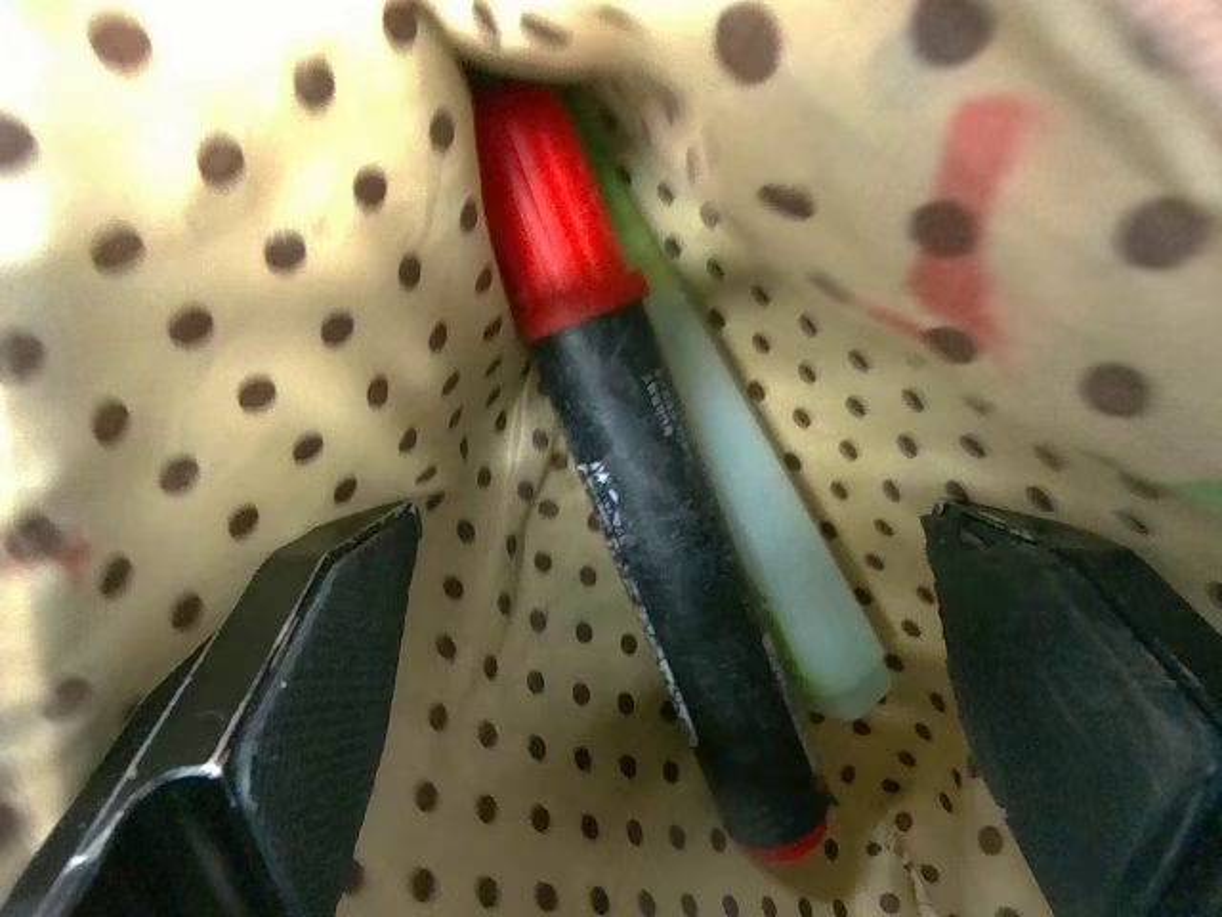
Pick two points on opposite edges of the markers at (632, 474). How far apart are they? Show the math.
Physical size: about 1.8 cm
Endpoints: (588, 492), (697, 450)
Apparent size = sqrt((697 - 588)^2 + (492 - 450)^2) = 117 px
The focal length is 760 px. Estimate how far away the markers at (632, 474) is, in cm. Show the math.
Depth = focal length * physical size / apparent size = 760 * 1.8 / 117 = 11.7 cm
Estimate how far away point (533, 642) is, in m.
0.124
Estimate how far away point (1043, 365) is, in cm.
7.0
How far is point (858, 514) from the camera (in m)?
0.122
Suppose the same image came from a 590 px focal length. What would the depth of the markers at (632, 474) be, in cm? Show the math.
Depth = focal length * physical size / apparent size = 590 * 1.8 / 117 = 9.1 cm
